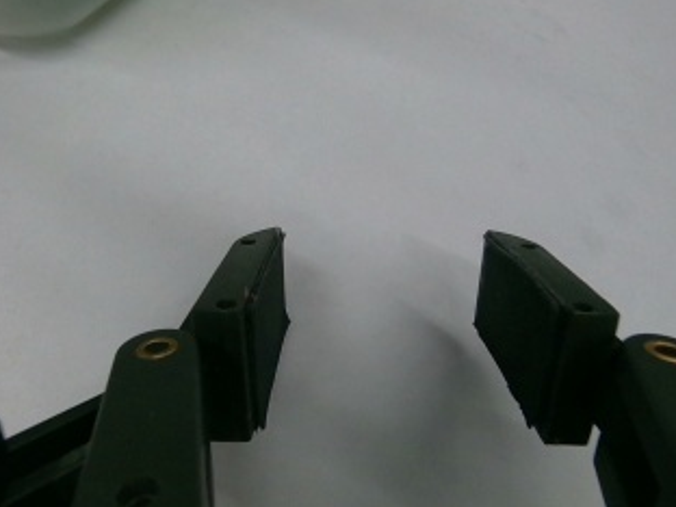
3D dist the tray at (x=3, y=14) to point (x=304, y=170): 9.0 cm
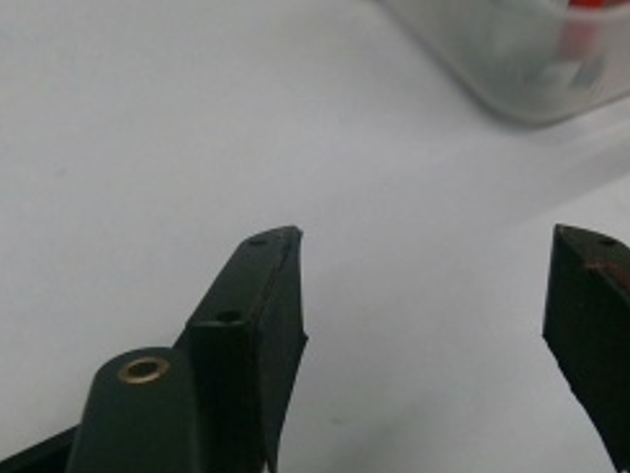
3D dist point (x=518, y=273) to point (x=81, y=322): 12.3 cm
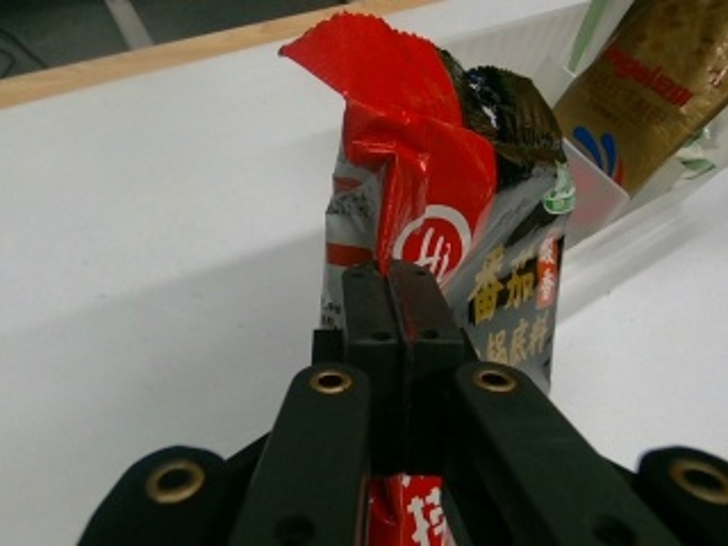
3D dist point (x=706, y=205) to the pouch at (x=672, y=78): 15.8 cm
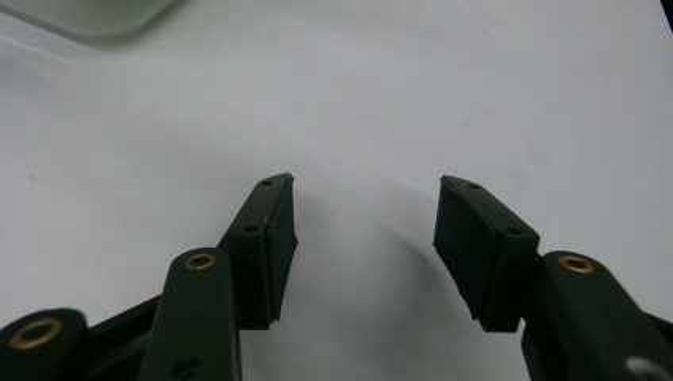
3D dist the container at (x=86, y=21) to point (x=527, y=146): 18.2 cm
